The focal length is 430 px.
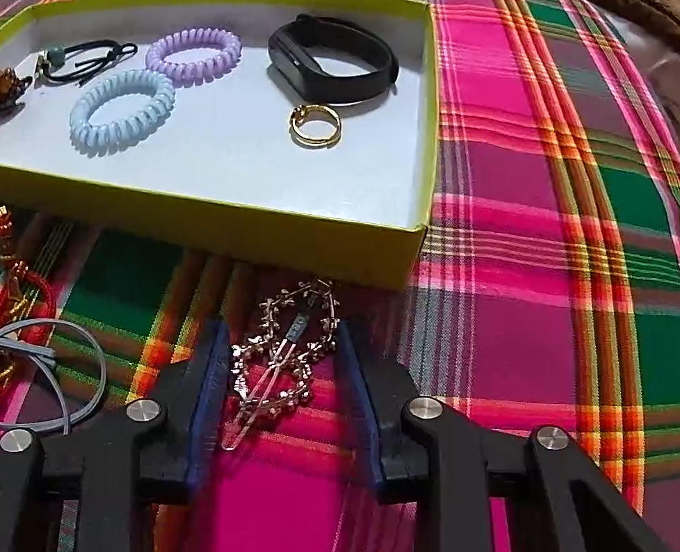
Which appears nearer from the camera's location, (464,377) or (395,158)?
(464,377)

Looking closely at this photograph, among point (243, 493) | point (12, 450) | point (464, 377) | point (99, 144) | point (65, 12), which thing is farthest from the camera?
point (65, 12)

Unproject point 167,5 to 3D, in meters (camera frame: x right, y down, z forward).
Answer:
(-0.099, -0.160, 0.202)

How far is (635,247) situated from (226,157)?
180mm

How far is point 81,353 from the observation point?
0.402 ft

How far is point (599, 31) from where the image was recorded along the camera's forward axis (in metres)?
0.25

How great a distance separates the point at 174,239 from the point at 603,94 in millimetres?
248

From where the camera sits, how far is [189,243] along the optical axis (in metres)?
0.14

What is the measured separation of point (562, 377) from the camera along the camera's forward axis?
127 millimetres

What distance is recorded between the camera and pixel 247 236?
12.7cm

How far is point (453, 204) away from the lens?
160 mm

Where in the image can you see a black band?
(332, 68)

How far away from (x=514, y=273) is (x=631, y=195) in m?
0.09

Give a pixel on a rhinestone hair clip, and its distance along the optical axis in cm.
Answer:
(304, 304), 13.6 cm

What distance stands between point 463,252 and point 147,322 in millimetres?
111

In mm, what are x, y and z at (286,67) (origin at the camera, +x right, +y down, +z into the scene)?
(-24, -98, 183)

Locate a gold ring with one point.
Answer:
(316,125)

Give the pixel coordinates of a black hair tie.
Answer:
(81, 61)

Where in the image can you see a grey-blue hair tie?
(26, 381)

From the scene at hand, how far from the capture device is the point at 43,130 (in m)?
0.17

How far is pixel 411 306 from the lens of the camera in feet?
0.46

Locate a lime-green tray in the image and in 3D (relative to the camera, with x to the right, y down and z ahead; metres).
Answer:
[172, 207], at (-0.050, -0.020, 0.120)

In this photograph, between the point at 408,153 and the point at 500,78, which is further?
the point at 500,78
